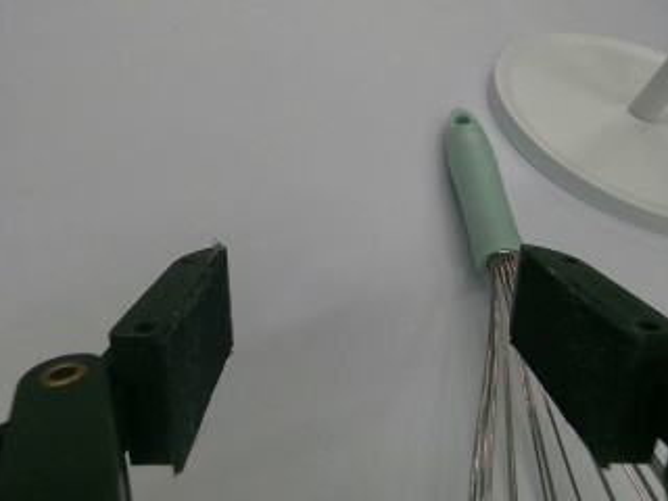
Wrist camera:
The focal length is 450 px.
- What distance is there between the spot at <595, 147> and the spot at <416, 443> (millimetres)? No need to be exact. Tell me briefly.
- A string stretched from the spot at <595, 147> to the spot at <416, 443> would measure 223 mm.
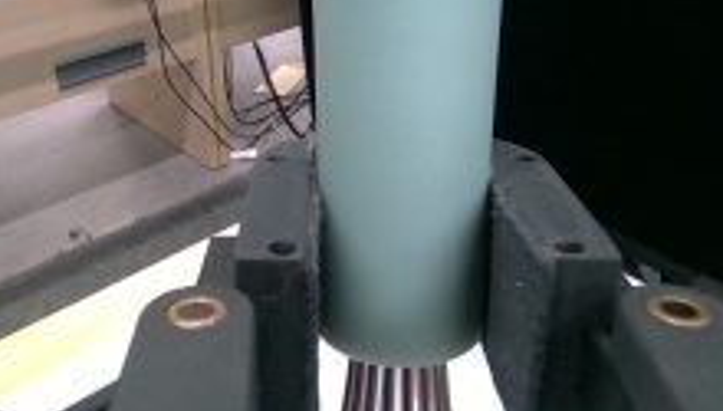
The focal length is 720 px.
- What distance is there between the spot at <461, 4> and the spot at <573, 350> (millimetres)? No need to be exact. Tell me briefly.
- A string stretched from the spot at <461, 4> to the spot at <573, 350> would measure 40 mm.
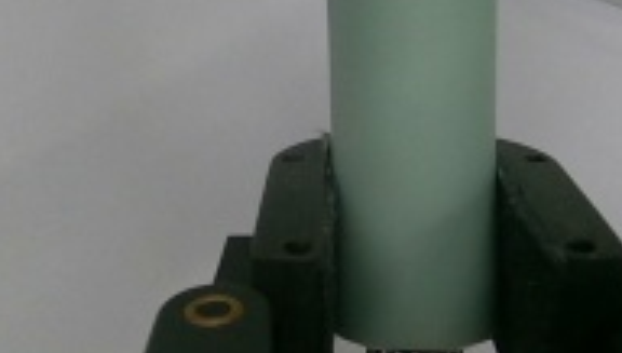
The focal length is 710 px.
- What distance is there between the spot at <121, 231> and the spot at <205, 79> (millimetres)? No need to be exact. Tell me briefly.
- A string stretched from the spot at <121, 231> to the spot at <205, 79> would measure 43 mm.
